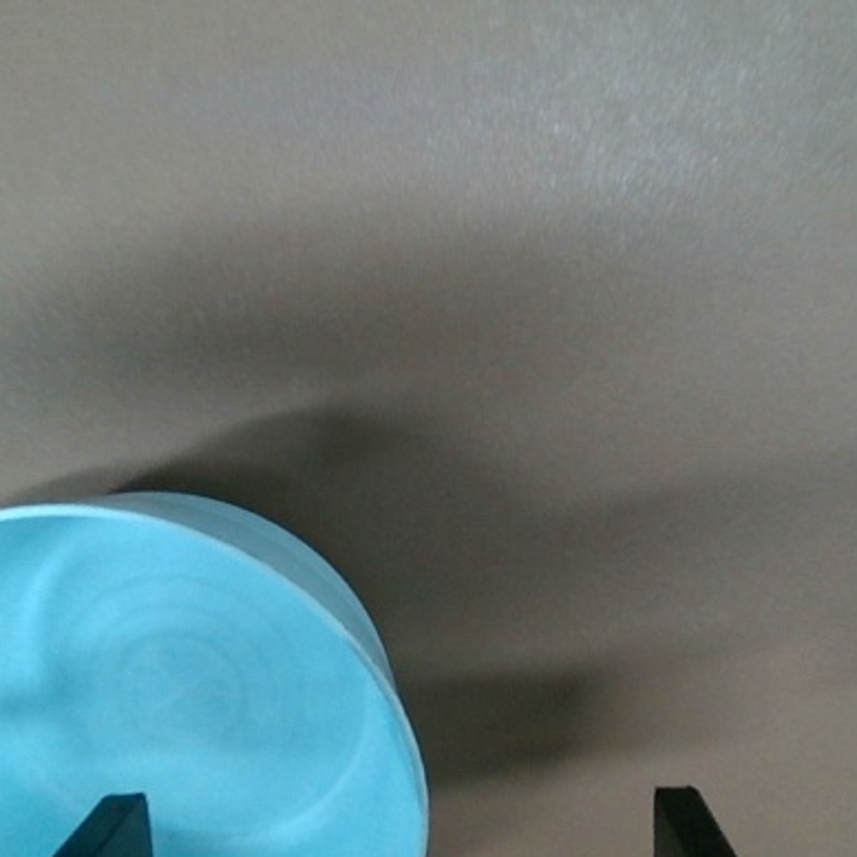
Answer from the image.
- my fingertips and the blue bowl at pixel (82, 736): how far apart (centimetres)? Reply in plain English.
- Estimated at 9.1 centimetres.
